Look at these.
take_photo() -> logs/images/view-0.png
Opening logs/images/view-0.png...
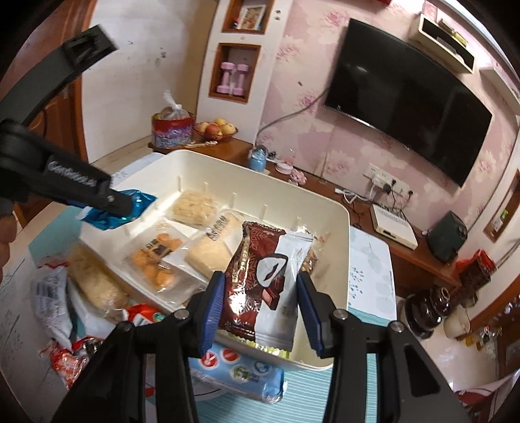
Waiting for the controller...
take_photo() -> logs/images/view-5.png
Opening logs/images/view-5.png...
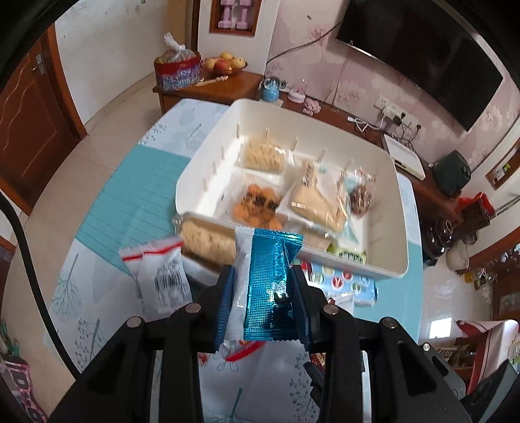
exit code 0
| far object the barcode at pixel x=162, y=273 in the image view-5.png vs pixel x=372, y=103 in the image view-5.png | pixel x=372, y=103 in the image view-5.png |
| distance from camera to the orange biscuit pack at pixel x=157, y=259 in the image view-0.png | 21.6 cm |
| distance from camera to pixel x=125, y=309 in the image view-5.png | 21.6 cm |
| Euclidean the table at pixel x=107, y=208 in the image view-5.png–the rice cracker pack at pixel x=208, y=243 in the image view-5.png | 22.8 cm |
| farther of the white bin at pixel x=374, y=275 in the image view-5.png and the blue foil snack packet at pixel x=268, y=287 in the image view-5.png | the white bin |
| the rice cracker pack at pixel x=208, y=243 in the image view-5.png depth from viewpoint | 20.6 cm |
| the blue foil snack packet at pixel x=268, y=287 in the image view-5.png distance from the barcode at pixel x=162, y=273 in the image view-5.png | 12.3 cm |
